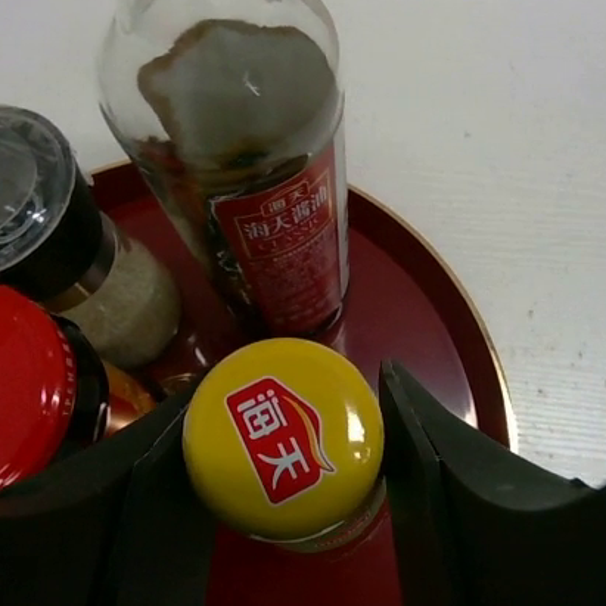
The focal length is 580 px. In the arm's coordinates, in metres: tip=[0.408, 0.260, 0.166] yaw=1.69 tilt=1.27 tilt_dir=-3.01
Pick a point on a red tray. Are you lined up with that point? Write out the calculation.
Red tray: pixel (273, 597)
Where the gripper would land if lowered vertically: (304, 376)
Gap right in the picture: about -0.028 m
Gap up in the picture: about -0.062 m
Picture right, in the arm's axes = (cos(yaw), sin(yaw)) = (cos(1.69), sin(1.69)) = (-0.119, 0.993)
Picture up, in the arm's axes = (-sin(yaw), cos(yaw)) = (-0.993, -0.119)
Move = gap right * picture right + gap up * picture up = -0.028 * (-0.119, 0.993) + (-0.062) * (-0.993, -0.119) = (0.065, -0.020) m
Goal = tip + move = (0.408, 0.260) + (0.065, -0.020) = (0.473, 0.240) m
Length of the move = sqrt(0.065^2 + (-0.020)^2) = 0.068 m
Lined up (within 0.02 m)? 0.068 >= 0.02, so no
